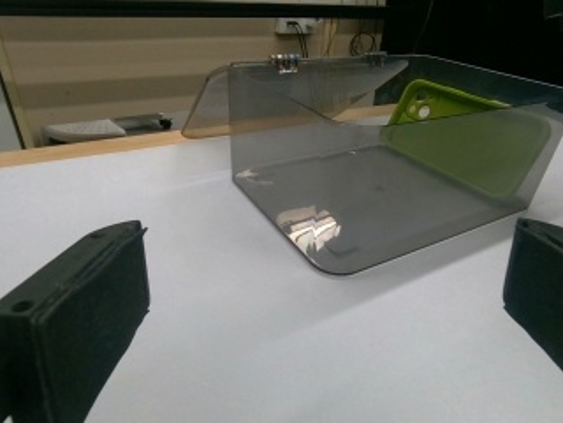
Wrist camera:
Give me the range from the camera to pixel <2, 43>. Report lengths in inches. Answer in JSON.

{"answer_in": 42.8}

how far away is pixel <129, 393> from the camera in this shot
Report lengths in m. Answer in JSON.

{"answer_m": 0.168}

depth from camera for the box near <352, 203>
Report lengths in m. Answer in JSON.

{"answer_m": 0.212}

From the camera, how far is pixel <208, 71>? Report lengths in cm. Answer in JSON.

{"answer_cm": 143.1}

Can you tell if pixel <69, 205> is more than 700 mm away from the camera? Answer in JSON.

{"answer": false}

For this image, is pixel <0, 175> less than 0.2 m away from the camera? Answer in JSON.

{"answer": false}

